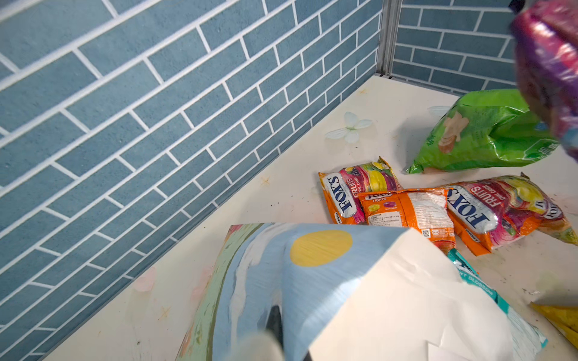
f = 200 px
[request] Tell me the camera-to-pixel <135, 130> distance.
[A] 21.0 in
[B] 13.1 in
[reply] [B] 13.1 in
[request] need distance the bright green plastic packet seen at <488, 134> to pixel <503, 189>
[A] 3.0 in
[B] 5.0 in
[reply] [A] 3.0 in
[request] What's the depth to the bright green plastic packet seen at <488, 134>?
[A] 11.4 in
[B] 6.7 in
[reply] [A] 11.4 in
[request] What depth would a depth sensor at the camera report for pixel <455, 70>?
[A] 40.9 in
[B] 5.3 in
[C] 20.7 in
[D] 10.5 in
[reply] [C] 20.7 in
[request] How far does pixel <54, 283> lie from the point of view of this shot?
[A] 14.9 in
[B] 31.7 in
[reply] [A] 14.9 in
